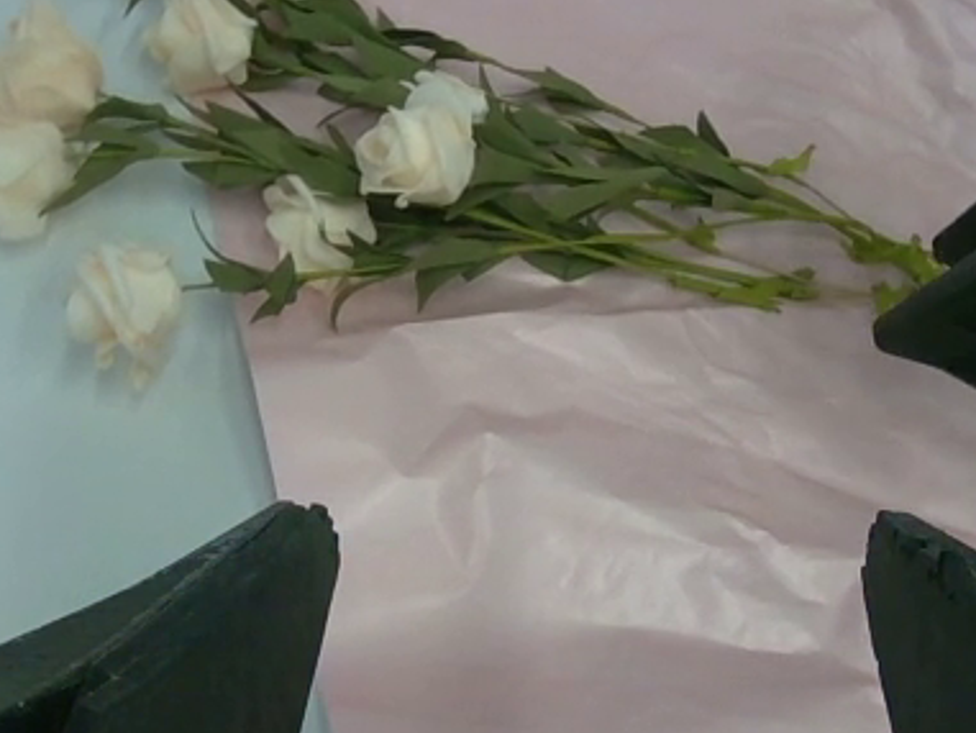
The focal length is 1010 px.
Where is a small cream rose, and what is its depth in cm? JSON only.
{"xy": [201, 34], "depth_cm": 39.3}
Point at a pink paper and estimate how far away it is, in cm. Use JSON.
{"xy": [605, 488], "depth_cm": 38.3}
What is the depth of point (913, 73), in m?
0.520
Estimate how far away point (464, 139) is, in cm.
36.6
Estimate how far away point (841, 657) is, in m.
0.375
